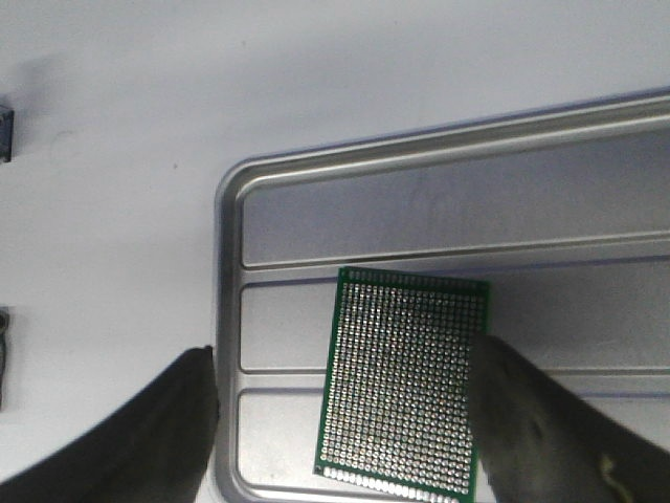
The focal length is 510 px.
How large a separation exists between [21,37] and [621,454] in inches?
14.58

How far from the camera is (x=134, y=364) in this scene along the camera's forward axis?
24.5cm

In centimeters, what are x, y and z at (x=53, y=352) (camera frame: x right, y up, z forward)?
(-14.0, -5.7, 26.3)

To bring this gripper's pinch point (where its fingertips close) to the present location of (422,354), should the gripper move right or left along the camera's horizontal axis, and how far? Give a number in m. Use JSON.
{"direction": "right", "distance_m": 0.032}

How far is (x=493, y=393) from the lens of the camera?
9.9 cm

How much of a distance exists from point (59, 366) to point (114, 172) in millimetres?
102

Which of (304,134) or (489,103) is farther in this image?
(304,134)

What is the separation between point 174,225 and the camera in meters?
0.253

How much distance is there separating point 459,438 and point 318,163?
0.405 feet

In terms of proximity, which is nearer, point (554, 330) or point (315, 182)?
point (554, 330)

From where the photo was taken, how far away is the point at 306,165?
0.228 m

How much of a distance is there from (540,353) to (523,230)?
1.79 inches

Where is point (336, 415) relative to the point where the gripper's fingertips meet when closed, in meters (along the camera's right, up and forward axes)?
(-0.001, -0.038, 0.089)

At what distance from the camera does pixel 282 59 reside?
249 millimetres

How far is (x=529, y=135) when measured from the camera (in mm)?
200

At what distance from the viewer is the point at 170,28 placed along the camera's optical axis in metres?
0.278

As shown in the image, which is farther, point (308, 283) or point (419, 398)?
point (308, 283)

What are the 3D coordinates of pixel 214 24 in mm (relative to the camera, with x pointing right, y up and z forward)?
(-61, 111, 268)

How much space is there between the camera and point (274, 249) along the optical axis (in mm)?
229

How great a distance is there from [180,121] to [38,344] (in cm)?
13.6

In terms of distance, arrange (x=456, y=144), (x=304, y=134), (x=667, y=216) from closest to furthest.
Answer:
(x=667, y=216), (x=456, y=144), (x=304, y=134)

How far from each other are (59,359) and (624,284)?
25.5 centimetres

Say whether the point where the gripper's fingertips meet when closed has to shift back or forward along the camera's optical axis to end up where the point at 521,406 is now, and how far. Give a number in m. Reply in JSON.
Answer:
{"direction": "back", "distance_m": 0.029}

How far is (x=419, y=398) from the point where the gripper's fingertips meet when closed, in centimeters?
8.9

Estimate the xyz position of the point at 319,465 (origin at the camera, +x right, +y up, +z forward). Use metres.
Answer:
(-0.005, -0.088, 0.203)

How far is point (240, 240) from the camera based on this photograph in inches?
9.27

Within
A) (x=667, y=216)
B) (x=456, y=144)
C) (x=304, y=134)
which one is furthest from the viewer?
(x=304, y=134)
